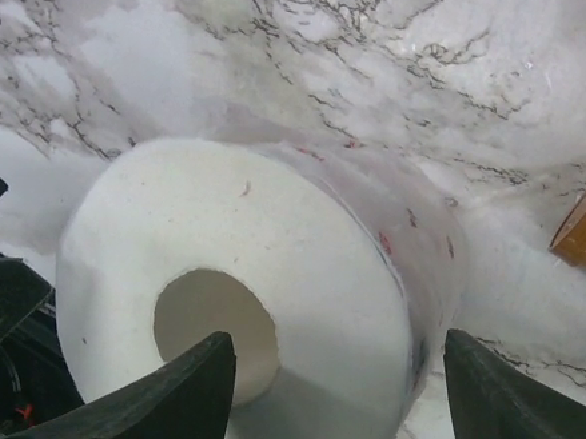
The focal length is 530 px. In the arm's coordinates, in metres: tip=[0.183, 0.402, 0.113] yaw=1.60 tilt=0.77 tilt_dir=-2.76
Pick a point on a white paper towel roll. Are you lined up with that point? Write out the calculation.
White paper towel roll: at (199, 238)
Where the gripper would land if lowered vertically: (337, 343)
Error right in the image ~ -0.030 m
Error up in the image ~ 0.031 m
Image right, in the arm's axes = (cos(yaw), sin(yaw)) = (cos(1.60), sin(1.60)) = (-0.029, 1.000)
Image up, in the arm's axes = (-sin(yaw), cos(yaw)) = (-1.000, -0.029)
Move = error right * image right + error up * image up = -0.030 * (-0.029, 1.000) + 0.031 * (-1.000, -0.029) = (-0.030, -0.031) m
Goal = tip + move = (0.183, 0.402) + (-0.030, -0.031) = (0.153, 0.371) m
Distance to move = sqrt((-0.030)**2 + (-0.031)**2) = 0.043 m
Lined up (within 0.02 m)? 0.043 >= 0.02, so no
